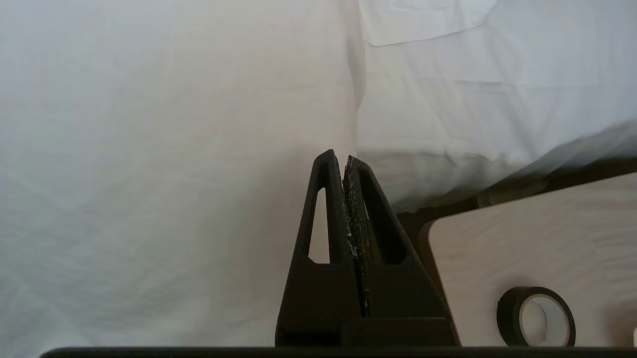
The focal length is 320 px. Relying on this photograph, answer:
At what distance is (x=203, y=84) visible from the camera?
0.441 ft

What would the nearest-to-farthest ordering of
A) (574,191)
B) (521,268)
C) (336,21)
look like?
(336,21) → (521,268) → (574,191)

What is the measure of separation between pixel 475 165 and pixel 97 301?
0.926 ft

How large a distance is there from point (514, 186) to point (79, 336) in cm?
38.5

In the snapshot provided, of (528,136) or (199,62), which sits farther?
(528,136)

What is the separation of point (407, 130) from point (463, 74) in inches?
2.48

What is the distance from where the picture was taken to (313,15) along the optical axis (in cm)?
14.8

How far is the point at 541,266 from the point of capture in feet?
0.929

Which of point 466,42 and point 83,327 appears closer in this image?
point 83,327

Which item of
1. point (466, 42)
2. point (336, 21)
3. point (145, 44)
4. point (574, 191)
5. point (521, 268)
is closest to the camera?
point (145, 44)

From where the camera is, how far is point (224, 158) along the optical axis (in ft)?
0.479

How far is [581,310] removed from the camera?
0.277 meters

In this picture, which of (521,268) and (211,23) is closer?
(211,23)

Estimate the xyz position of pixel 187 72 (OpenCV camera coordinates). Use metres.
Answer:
(-0.054, -0.044, 0.131)

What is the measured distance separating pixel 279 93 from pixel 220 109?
1.07 inches

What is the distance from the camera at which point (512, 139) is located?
0.913 feet

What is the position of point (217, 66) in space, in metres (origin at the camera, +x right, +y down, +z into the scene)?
(-0.043, -0.048, 0.135)

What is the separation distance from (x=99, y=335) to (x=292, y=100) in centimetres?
14.0

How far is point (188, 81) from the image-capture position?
13.2 centimetres

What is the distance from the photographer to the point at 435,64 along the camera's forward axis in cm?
24.0

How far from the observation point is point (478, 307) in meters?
0.262

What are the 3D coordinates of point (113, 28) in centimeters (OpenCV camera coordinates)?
(-7.7, -5.7, 12.0)

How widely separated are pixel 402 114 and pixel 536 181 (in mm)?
221
